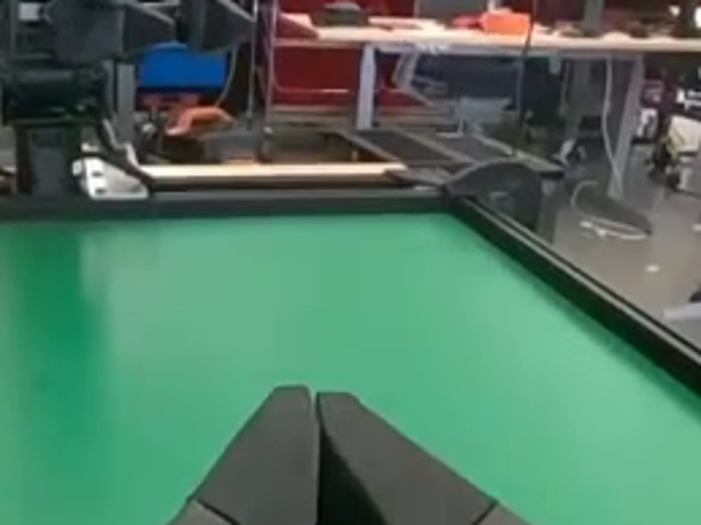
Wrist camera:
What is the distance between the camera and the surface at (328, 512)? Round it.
9 centimetres.
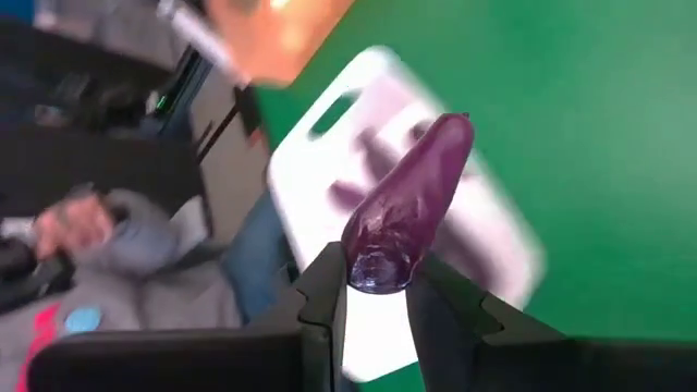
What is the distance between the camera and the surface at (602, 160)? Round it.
22 centimetres.
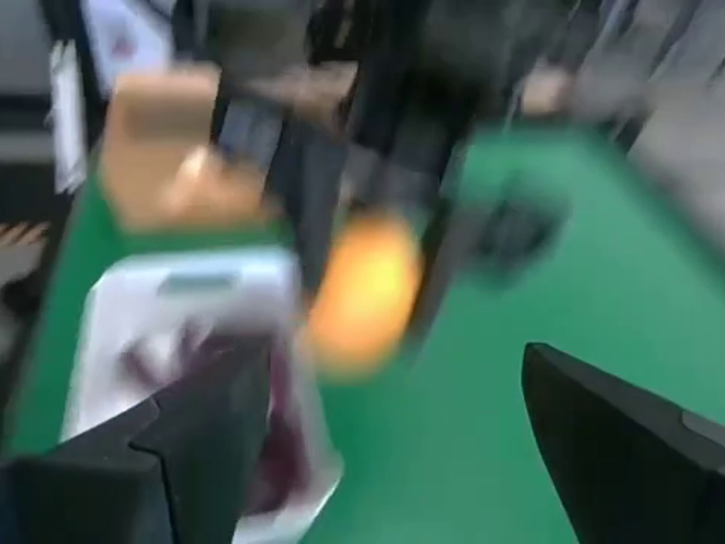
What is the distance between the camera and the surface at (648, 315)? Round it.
51 centimetres.
